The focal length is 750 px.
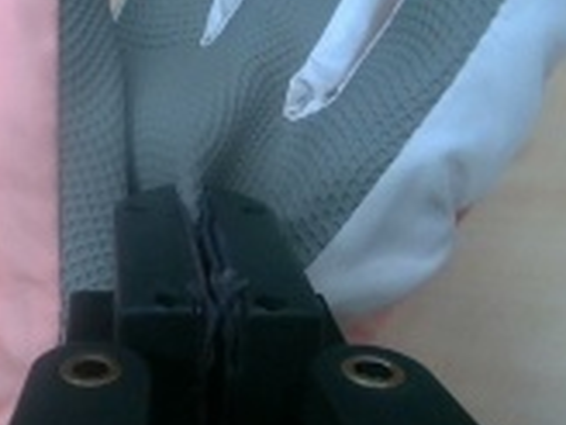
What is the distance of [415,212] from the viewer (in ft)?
0.370

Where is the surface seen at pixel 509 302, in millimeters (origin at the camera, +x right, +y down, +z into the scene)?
(50, 21, 188)

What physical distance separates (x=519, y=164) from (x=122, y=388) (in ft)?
0.533

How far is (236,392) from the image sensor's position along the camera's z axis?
0.256ft

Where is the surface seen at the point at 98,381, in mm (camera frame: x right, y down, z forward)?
(-17, 16, 68)

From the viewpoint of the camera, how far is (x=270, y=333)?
0.251 feet

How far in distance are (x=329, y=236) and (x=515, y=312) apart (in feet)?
0.306

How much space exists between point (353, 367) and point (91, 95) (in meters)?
0.066

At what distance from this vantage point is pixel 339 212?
10.8 centimetres

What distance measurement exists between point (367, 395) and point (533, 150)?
155mm

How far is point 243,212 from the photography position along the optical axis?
0.321ft

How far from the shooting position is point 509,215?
201 millimetres

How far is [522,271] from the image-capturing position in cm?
19.3

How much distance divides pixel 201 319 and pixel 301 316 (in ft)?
0.034

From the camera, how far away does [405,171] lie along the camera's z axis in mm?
107

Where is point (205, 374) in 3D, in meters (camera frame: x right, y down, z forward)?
(-0.009, 0.018, 0.082)

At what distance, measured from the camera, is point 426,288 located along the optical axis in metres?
0.191
